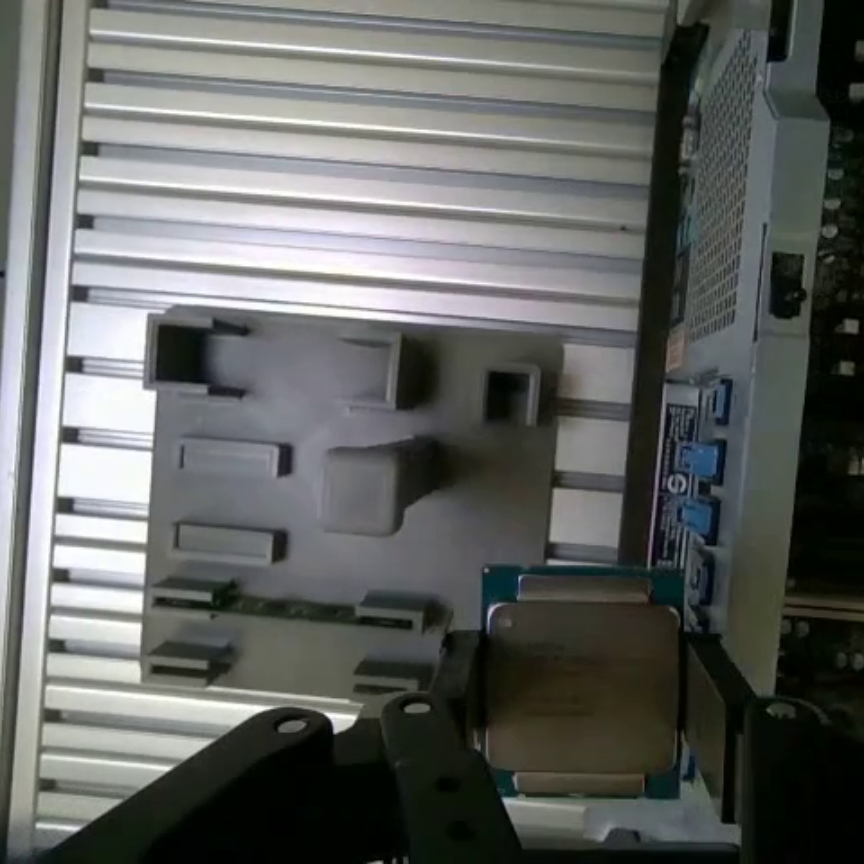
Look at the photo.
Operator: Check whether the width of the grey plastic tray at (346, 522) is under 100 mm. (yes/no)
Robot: No.
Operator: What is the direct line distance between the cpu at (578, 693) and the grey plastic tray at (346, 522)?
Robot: I get 120 mm.
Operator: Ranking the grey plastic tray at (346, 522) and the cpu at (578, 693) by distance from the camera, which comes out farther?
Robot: Probably the grey plastic tray.
